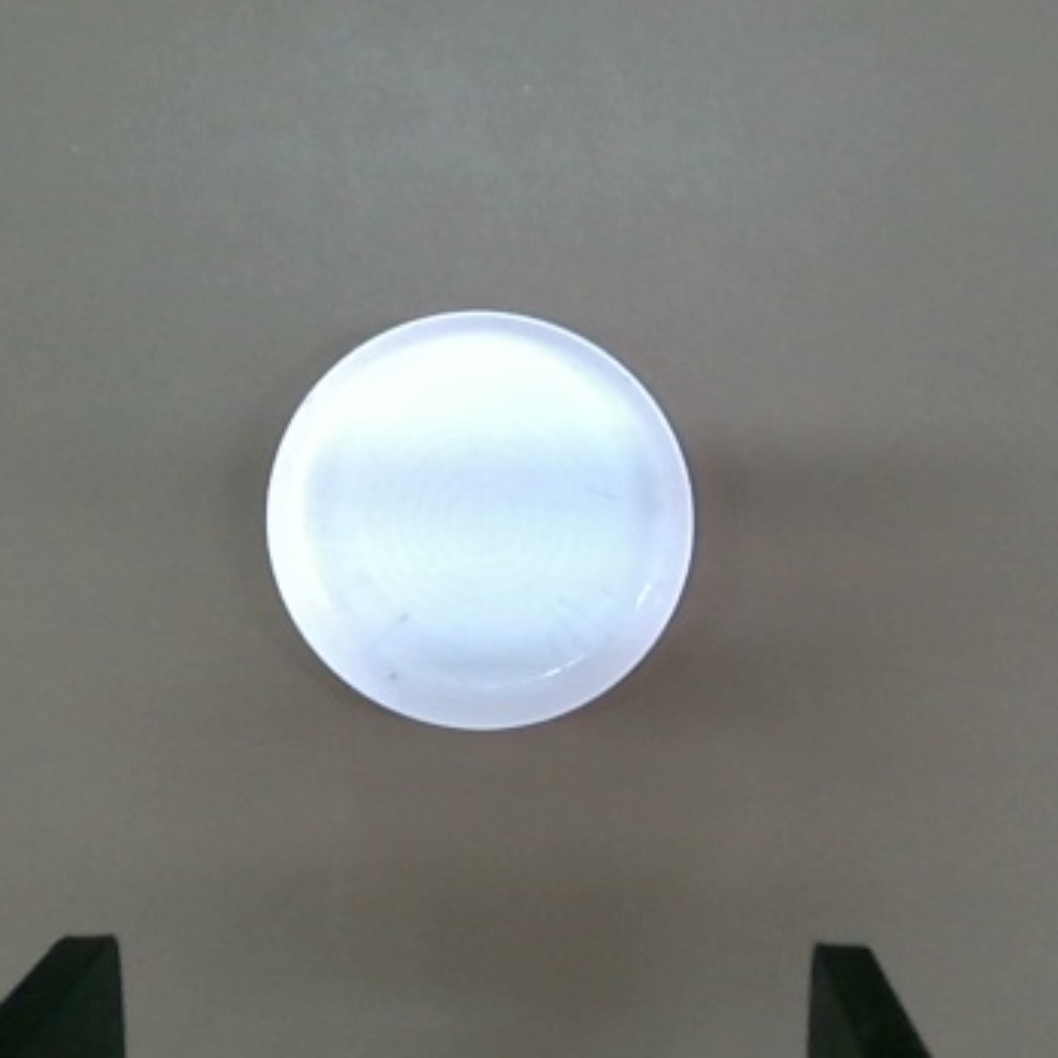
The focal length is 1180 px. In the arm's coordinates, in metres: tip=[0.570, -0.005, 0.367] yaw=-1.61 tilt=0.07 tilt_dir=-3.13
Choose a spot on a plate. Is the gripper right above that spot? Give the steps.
Plate: pixel (480, 495)
Where the gripper would land: (517, 523)
Offset right in the picture ~ -0.016 m
Offset up in the picture ~ 0.012 m
Picture right, in the arm's axes = (cos(yaw), sin(yaw)) = (cos(-1.61), sin(-1.61)) = (-0.039, -0.999)
Picture up, in the arm's axes = (-sin(yaw), cos(yaw)) = (0.999, -0.039)
Move = offset right * picture right + offset up * picture up = -0.016 * (-0.039, -0.999) + 0.012 * (0.999, -0.039) = (0.013, 0.016) m
Goal = tip + move = (0.570, -0.005) + (0.013, 0.016) = (0.583, 0.011) m
Distance to move = sqrt(0.013**2 + 0.016**2) = 0.021 m
Lined up (within 0.02 m)? 0.021 >= 0.02, so no
